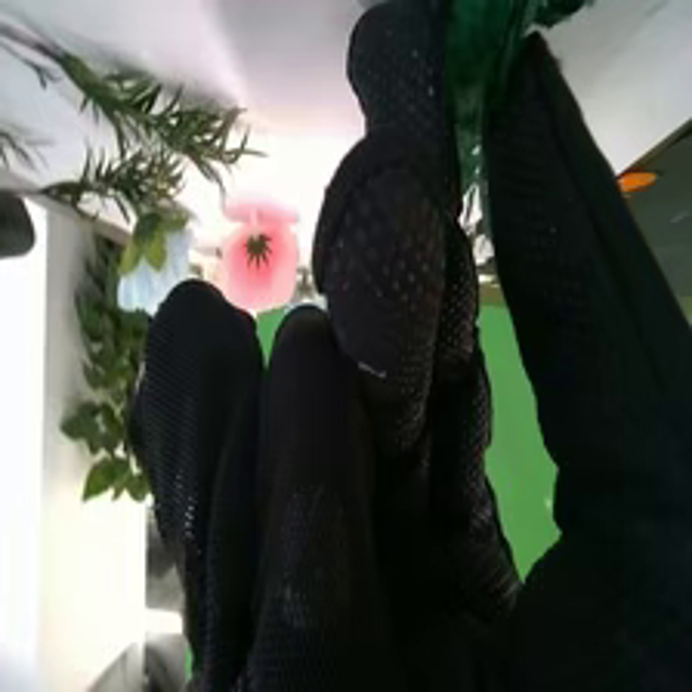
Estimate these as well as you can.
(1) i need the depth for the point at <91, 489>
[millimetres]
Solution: 2494 mm from the camera.
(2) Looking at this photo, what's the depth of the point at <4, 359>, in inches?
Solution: Maybe 90.6 in.
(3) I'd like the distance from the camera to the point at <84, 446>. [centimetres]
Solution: Approximately 258.8 cm.
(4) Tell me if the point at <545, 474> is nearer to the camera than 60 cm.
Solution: No.
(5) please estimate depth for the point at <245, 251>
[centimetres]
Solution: Maybe 23.6 cm.
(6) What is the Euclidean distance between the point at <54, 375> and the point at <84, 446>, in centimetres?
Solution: Around 37.9 cm, point to point.
